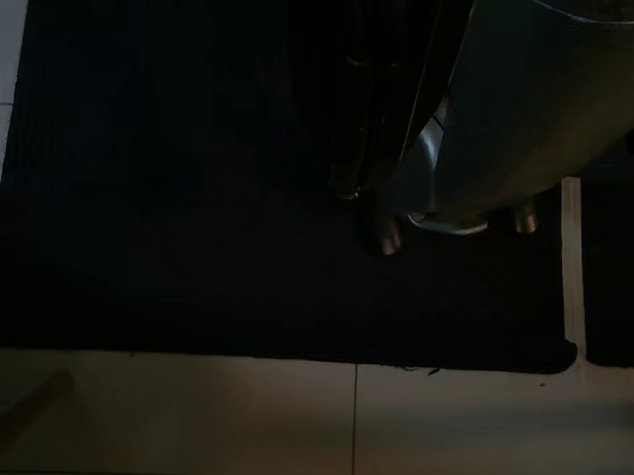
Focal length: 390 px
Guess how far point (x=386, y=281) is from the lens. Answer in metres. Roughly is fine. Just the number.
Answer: 0.62
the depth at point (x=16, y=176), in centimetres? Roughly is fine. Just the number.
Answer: 62
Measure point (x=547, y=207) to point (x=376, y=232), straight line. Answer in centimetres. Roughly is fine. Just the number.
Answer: 29
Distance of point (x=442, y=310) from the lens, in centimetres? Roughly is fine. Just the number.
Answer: 62
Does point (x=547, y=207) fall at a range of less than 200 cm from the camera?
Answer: Yep
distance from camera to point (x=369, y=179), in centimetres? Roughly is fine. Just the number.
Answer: 9
